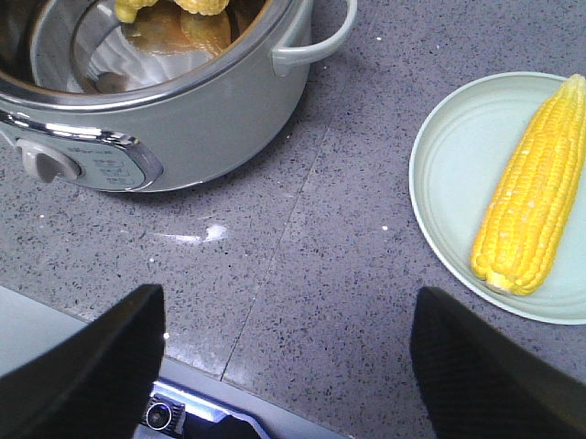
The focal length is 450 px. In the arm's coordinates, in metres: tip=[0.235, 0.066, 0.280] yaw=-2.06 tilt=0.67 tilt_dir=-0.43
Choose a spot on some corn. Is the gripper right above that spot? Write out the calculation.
Corn: at (527, 212)
Spot straight below the gripper: (302, 339)
Offset right in the picture ≈ 0.151 m
Offset up in the picture ≈ 0.085 m
Picture right, in the arm's axes = (cos(yaw), sin(yaw)) = (cos(-2.06), sin(-2.06)) = (-0.470, -0.883)
Picture up, in the arm's axes = (-sin(yaw), cos(yaw)) = (0.883, -0.470)
Move = offset right · picture right + offset up · picture up = 0.151 · (-0.470, -0.883) + 0.085 · (0.883, -0.470) = (0.004, -0.173) m
Target = tip + move = (0.235, 0.066) + (0.004, -0.173) = (0.239, -0.107) m
Distance to move = √(0.004² + (-0.173)²) = 0.173 m
Lined up (within 0.02 m)? 0.173 ≥ 0.02, so no
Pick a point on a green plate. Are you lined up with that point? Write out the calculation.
Green plate: at (467, 141)
Spot straight below the gripper: (302, 339)
Offset right in the picture ≈ 0.131 m
Offset up in the picture ≈ 0.157 m
Picture right, in the arm's axes = (cos(yaw), sin(yaw)) = (cos(-2.06), sin(-2.06)) = (-0.470, -0.883)
Picture up, in the arm's axes = (-sin(yaw), cos(yaw)) = (0.883, -0.470)
Move = offset right · picture right + offset up · picture up = 0.131 · (-0.470, -0.883) + 0.157 · (0.883, -0.470) = (0.077, -0.189) m
Target = tip + move = (0.235, 0.066) + (0.077, -0.189) = (0.312, -0.123) m
Distance to move = √(0.077² + (-0.189)²) = 0.204 m
Lined up (within 0.02 m)? 0.204 ≥ 0.02, so no
